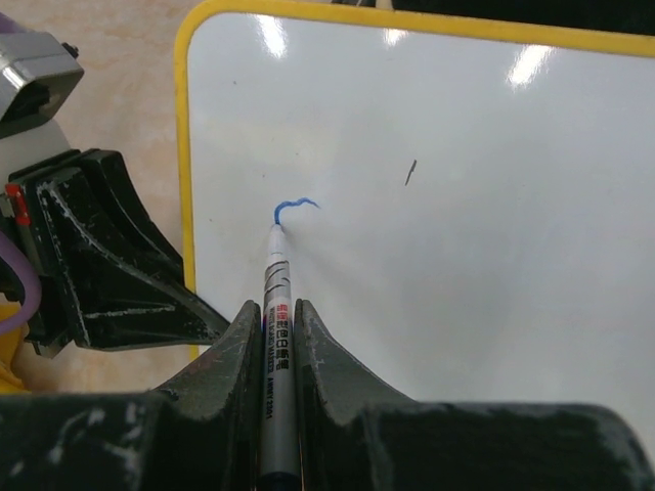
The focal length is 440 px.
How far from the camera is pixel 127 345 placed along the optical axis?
237mm

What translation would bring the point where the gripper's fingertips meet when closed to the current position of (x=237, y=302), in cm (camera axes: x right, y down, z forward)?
(-3.3, 0.9, 8.9)

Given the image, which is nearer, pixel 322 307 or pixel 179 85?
pixel 179 85

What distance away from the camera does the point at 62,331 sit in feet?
0.75

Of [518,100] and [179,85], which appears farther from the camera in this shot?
[179,85]

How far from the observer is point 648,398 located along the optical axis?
21.0 cm

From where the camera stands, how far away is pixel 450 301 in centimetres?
21.0

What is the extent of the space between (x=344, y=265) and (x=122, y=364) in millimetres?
241

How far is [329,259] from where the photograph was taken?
0.703 feet

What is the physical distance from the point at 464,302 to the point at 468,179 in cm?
5.9

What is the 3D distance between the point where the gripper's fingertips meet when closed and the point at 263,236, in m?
0.07

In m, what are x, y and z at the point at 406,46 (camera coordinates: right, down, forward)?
(0.029, -0.073, 0.165)

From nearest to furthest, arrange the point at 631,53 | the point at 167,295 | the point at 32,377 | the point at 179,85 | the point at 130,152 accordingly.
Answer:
the point at 631,53 → the point at 179,85 → the point at 167,295 → the point at 32,377 → the point at 130,152

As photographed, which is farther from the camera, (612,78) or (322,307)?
(322,307)

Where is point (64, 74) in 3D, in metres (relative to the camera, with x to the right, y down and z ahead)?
(-0.118, -0.077, 0.189)

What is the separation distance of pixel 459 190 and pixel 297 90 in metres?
0.08

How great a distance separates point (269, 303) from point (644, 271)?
15.1cm

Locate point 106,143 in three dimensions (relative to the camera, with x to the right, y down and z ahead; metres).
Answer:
(-0.226, -0.104, 0.436)

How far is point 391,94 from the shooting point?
17.4 centimetres

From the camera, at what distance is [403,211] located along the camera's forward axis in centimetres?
19.5

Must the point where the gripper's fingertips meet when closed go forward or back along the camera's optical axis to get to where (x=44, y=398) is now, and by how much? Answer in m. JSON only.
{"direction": "back", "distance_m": 0.116}

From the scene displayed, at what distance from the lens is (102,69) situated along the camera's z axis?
477 millimetres

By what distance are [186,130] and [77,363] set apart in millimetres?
260

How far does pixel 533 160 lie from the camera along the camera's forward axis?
17.4 centimetres

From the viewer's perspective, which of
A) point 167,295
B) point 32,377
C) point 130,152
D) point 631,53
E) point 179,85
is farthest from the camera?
point 130,152

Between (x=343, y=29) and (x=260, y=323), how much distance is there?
0.383 ft

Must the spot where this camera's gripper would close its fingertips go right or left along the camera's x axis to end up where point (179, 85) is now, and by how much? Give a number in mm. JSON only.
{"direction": "left", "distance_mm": 49}
